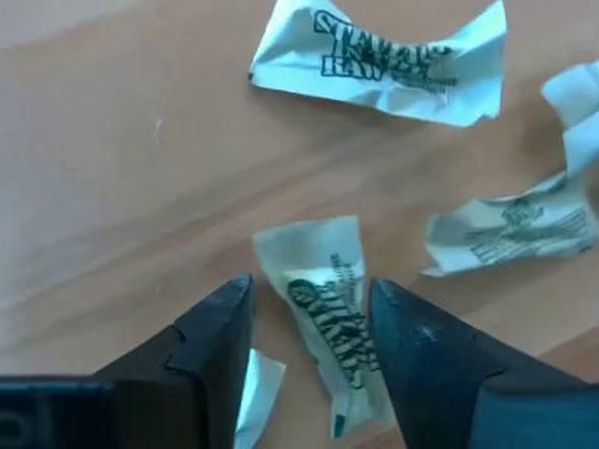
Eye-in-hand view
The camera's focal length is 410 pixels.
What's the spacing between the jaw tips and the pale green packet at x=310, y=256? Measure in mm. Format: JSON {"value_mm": 14}
